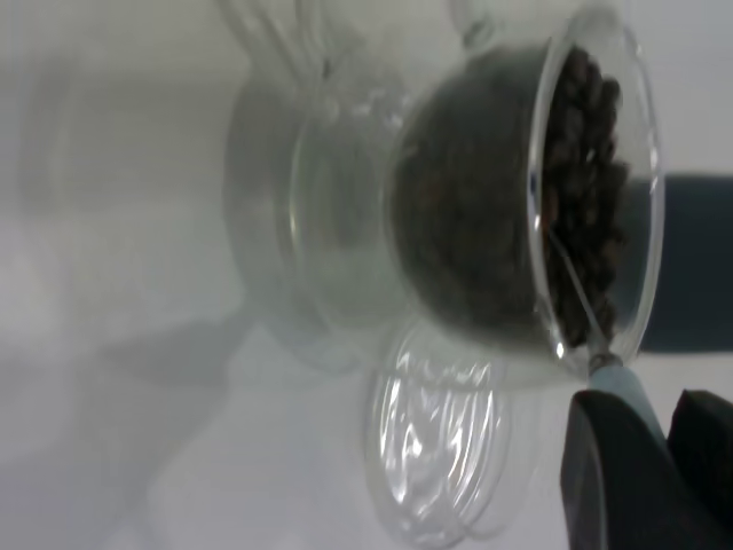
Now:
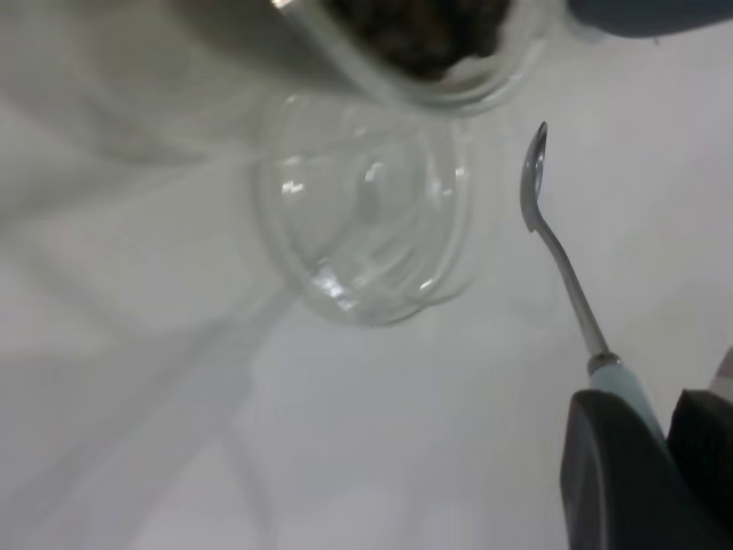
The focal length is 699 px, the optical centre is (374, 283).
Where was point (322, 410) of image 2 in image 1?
out of view
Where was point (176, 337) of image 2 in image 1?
[279, 515]
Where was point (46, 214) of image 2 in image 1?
[230, 389]
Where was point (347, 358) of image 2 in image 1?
out of view
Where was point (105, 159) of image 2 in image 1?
[275, 356]
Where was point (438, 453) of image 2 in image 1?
out of view
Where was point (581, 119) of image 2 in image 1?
hidden
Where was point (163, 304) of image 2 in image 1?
[278, 483]
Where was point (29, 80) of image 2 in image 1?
[249, 289]
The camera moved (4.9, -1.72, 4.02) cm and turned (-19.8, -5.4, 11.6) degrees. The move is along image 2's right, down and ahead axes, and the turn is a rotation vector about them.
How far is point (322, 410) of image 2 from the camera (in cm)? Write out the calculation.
In image 1: out of view, so can't triangulate
Depth ≈ 21.8 cm
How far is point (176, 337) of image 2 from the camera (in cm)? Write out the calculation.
In image 1: (279, 515)
Lens distortion: small
Corrected for the turn = (279, 515) rotated by (19.8, 5.4, -11.6) degrees = (371, 273)
Parallax in x = 371 - 176 = 195 px
Pixels from centre = 371 - 374 = -3 px
Depth = (focal length · move right - pixels from centre · move ahead) / parallax = (699 · 4.9 - (-3) · 4.02) / 195 = (3425.1 - (-12.06)) / 195 = 3437.16 / 195 = 17.6 cm
